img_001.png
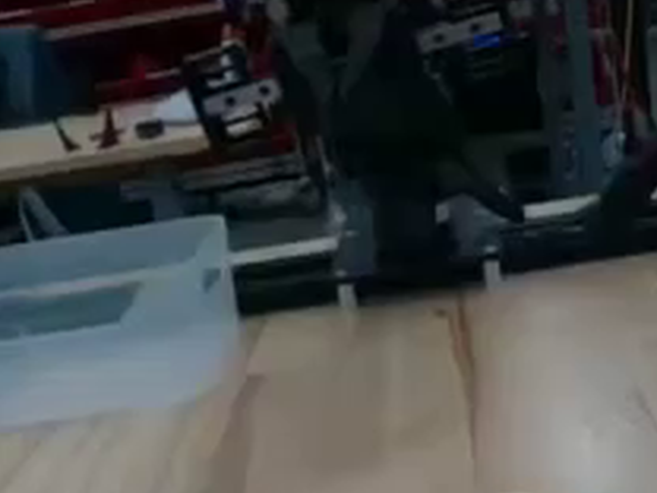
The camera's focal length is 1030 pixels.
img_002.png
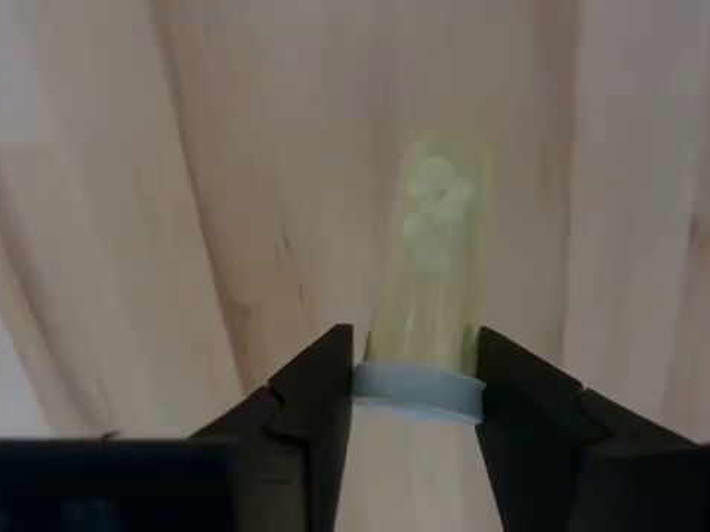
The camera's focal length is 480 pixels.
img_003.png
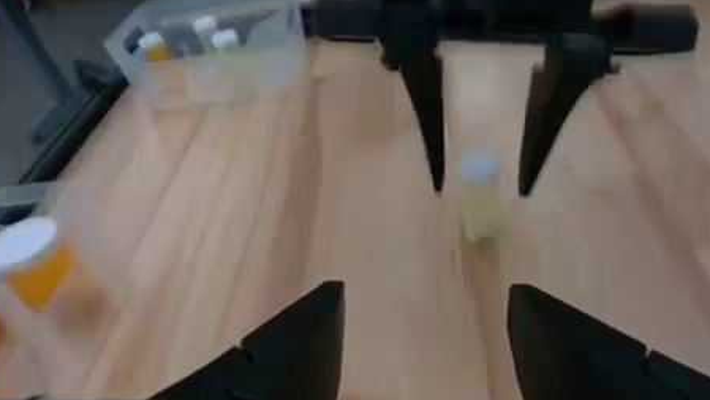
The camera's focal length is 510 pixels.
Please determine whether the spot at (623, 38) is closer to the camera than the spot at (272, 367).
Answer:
no
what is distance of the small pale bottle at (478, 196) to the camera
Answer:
around 32.1 centimeters
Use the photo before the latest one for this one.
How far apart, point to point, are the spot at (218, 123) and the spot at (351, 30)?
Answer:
around 5.7 centimeters
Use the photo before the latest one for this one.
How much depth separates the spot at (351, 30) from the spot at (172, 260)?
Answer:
around 2.7 centimeters
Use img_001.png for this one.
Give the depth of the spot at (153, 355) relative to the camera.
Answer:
around 63.2 centimeters
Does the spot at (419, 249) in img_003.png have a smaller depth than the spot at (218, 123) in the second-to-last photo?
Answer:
no
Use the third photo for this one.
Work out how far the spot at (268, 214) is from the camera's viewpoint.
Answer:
around 41.1 centimeters
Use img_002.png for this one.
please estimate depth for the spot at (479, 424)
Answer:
around 9.1 centimeters
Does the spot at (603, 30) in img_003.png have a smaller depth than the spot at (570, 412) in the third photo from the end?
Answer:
yes
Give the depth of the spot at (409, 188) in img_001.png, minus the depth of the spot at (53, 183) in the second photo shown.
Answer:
55.8 centimeters
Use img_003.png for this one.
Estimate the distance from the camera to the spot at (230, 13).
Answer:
around 64.1 centimeters
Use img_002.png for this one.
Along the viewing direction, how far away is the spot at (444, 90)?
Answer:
around 17.0 centimeters
